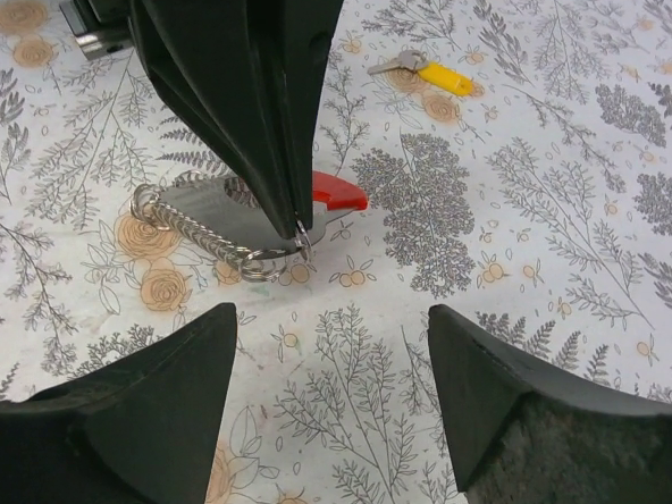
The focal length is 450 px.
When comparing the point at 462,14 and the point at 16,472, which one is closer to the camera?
the point at 16,472

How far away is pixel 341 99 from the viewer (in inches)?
13.51

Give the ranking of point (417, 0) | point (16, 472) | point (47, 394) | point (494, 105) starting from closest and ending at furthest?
point (16, 472), point (47, 394), point (494, 105), point (417, 0)

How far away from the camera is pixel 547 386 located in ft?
0.264

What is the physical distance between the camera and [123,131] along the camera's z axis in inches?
11.99

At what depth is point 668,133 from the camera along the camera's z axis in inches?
14.93

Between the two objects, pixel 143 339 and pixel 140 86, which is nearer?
pixel 143 339

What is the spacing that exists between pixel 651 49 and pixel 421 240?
0.330m

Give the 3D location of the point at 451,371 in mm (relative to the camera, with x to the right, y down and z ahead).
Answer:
(32, 33, 122)

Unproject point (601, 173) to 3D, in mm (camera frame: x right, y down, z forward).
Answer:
(208, -62, 349)

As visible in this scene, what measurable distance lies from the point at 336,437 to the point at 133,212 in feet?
0.602

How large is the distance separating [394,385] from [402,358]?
1.7 centimetres

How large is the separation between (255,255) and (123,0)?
96 mm

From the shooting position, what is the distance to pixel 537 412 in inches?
2.77

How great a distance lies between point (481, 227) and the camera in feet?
1.022

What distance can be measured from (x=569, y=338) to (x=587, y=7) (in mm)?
348

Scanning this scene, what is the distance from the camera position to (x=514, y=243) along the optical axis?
310 mm

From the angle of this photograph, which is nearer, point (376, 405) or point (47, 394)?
point (47, 394)

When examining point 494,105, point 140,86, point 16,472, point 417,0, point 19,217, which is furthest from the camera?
point 417,0

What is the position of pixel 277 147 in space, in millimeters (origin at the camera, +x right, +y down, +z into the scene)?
(-19, -34, 146)

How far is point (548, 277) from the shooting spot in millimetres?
302

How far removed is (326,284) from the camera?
0.911ft

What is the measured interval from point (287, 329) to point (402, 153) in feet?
0.513
